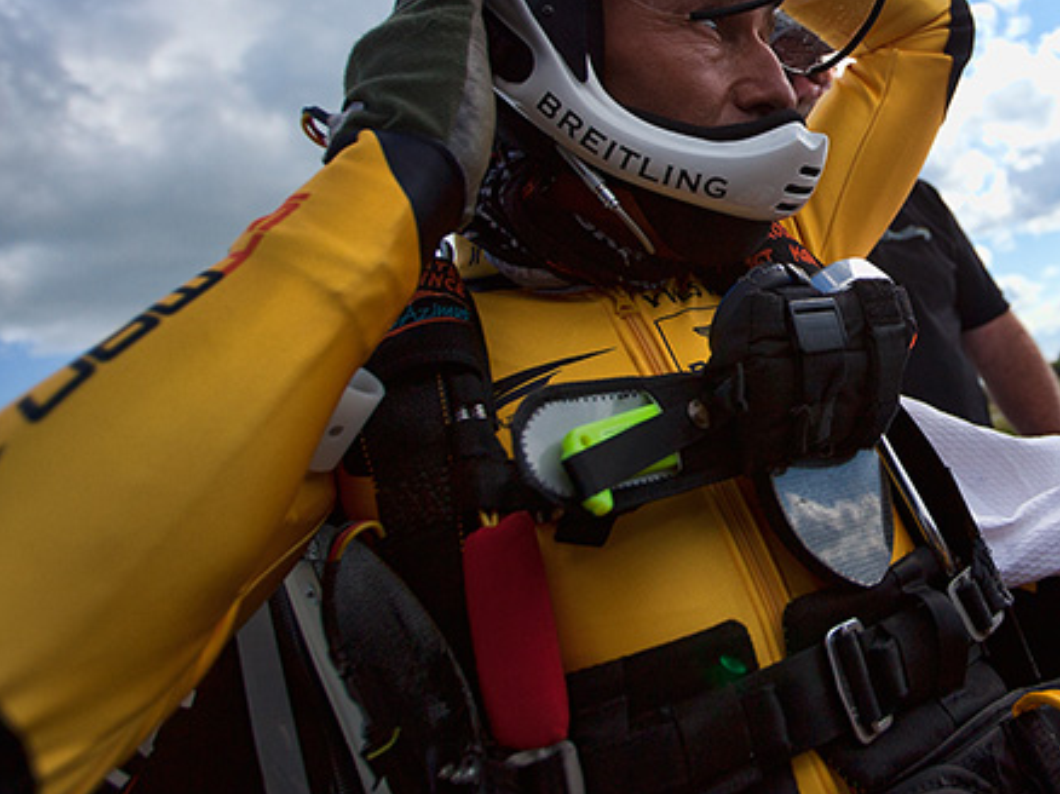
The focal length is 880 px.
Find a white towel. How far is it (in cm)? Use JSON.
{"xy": [1037, 495], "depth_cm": 78.0}
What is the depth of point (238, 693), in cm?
64.3
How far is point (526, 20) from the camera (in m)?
0.634
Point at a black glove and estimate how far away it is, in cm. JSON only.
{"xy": [429, 64], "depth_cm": 55.7}
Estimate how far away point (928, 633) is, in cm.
56.9
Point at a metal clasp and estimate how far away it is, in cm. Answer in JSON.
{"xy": [855, 681], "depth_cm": 53.7}
